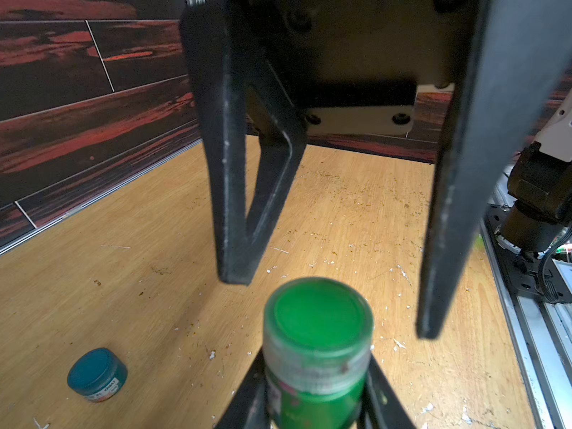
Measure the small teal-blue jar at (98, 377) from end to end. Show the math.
Actual span ≈ 4.4 cm
Opposite edges: (79, 358), (115, 394)
Span in pixels = √((115 − 79)² + (394 − 358)²) = 51 px
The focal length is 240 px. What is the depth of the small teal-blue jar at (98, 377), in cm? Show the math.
Depth = focal length × actual span / span in pixels = 240 × 4.4 / 51 = 20.7 cm
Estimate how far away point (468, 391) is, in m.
0.239
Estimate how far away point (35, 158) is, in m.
0.393
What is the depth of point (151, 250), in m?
0.365
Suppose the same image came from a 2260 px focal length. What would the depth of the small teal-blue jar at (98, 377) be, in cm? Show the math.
Depth = focal length × actual span / span in pixels = 2260 × 4.4 / 51 = 195.0 cm
